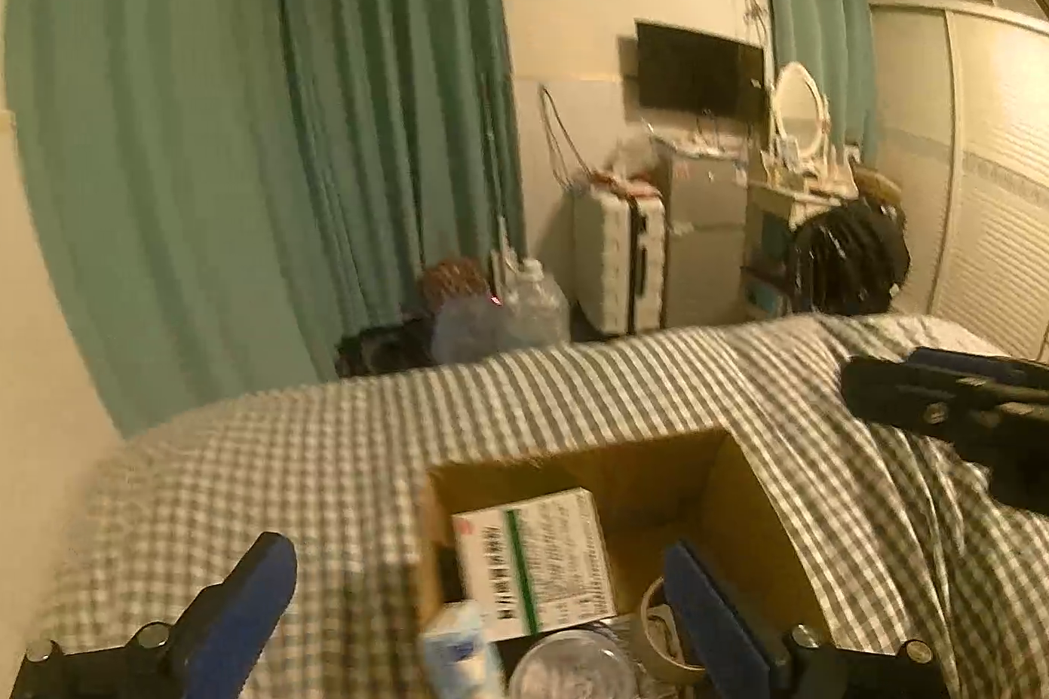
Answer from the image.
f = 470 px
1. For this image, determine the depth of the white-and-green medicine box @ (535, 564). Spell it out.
ten inches
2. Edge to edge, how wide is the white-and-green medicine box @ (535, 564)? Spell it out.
three inches
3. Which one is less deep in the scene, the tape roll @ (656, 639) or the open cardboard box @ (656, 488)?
the tape roll
